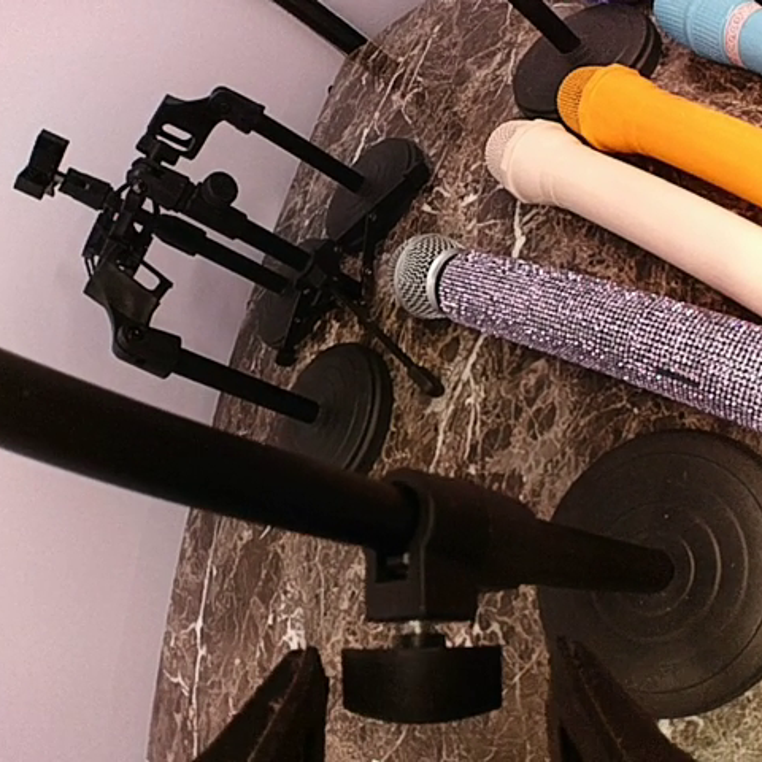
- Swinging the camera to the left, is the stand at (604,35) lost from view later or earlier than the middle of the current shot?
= earlier
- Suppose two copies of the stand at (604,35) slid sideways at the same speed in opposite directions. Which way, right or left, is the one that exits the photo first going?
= right
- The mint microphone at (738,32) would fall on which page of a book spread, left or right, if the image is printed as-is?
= right
